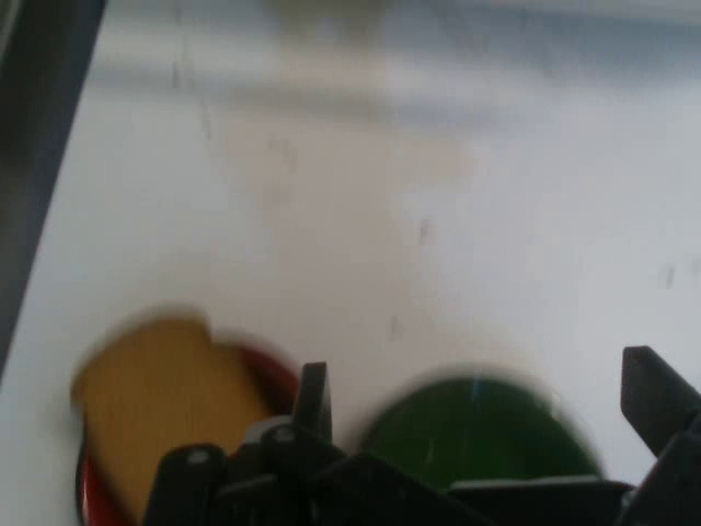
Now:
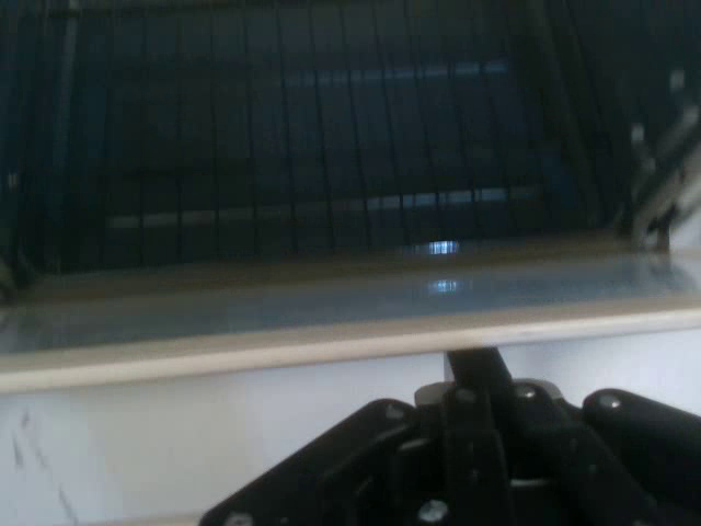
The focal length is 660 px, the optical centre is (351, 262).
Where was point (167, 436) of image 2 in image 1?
[275, 71]
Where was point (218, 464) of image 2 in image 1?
[308, 97]
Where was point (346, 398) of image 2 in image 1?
[415, 76]
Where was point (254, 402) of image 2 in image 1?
[344, 63]
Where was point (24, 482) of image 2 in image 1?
[169, 77]
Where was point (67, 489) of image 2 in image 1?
[198, 88]
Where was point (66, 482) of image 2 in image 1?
[198, 84]
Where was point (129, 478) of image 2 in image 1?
[243, 91]
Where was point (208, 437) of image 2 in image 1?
[305, 78]
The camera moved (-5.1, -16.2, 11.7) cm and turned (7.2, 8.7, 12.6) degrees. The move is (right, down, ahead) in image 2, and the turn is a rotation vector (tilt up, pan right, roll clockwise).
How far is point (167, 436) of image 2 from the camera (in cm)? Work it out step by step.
In image 1: (275, 71)
Lens distortion: small
Corrected for the turn = (275, 71) rotated by (-7.2, -8.7, -12.6) degrees = (143, 185)
Parallax in y = 185 - 436 = -251 px
Pixels from centre = 185 - 262 = -77 px
Depth = (focal length * move down - pixels from centre * move ahead) / parallax = (660 * (-16.2) - (-77) * 11.7) / (-251) = (-10692 - (-900.9)) / (-251) = -9791.1 / (-251) = 39.0 cm
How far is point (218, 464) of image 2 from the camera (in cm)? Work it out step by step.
In image 1: (308, 97)
Lens distortion: small
Corrected for the turn = (308, 97) rotated by (-7.2, -8.7, -12.6) degrees = (182, 204)
Parallax in y = 204 - 464 = -260 px
Pixels from centre = 204 - 262 = -58 px
Depth = (focal length * move down - pixels from centre * move ahead) / parallax = (660 * (-16.2) - (-58) * 11.7) / (-260) = (-10692 - (-678.6)) / (-260) = -10013.4 / (-260) = 38.5 cm
